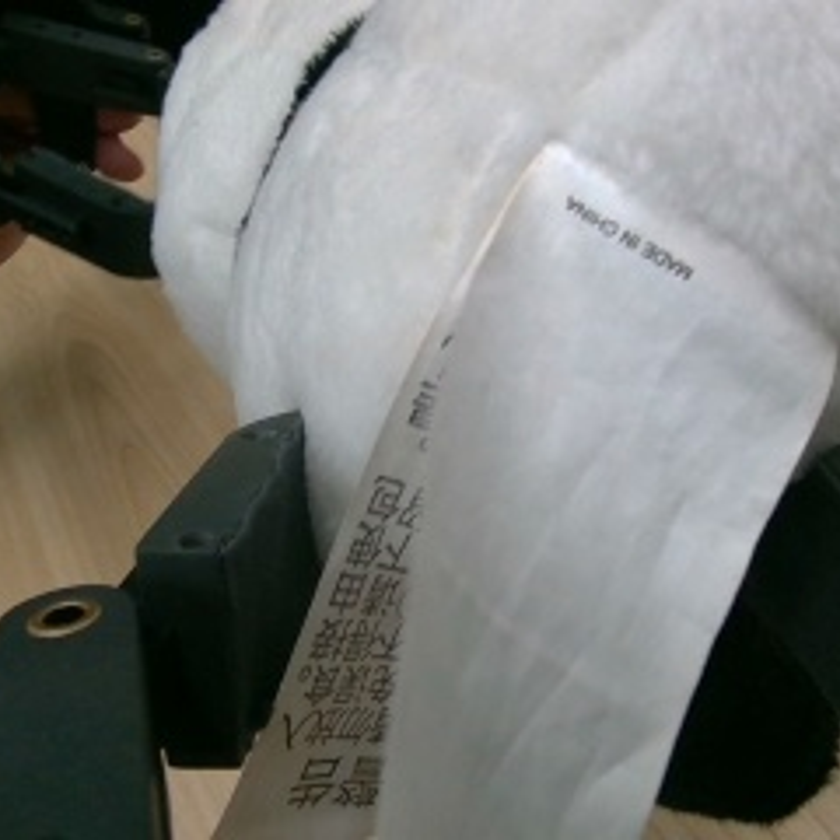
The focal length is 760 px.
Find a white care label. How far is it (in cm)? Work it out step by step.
Pixel: (565, 498)
Opposite edges: (364, 481), (715, 631)
Size in pixels = sqrt((715 - 364)^2 + (631 - 481)^2) = 382 px
True size: about 3.6 cm
Distance = focal length * true size / size in pixels = 760 * 3.6 / 382 = 7.2 cm
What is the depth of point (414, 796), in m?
0.072
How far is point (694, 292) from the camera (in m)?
0.068
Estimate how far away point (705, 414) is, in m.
0.070
